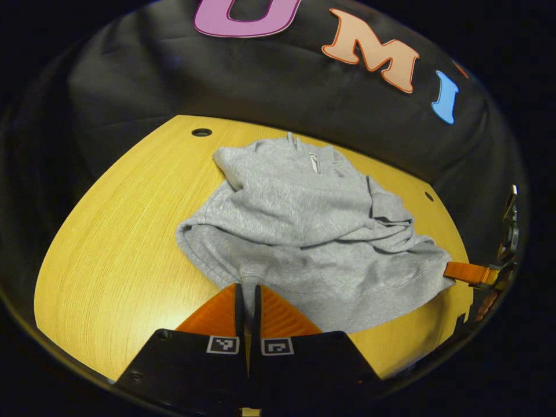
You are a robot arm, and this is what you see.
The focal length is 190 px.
(1) which is deeper the point at <196, 335> or the grey sweatshirt located at <298, 232>
[A] the grey sweatshirt located at <298, 232> [B] the point at <196, 335>
Solution: A
(2) How far into the scene is the wooden table located at <113, 260>, counting from the camera?
[A] 3 cm [B] 15 cm [C] 7 cm [D] 33 cm
Solution: B
(3) Please report the distance between the lens and the point at <218, 288>.
[A] 44 cm [B] 18 cm [C] 28 cm
Solution: B
(4) does the point at <230, 77> sit further than 20 cm away from the lens
[A] No [B] Yes
Solution: B
(5) how far apart the point at <218, 288> and the grey sweatshirt located at <298, 232>
[A] 3 cm [B] 5 cm [C] 12 cm [D] 7 cm
Solution: C
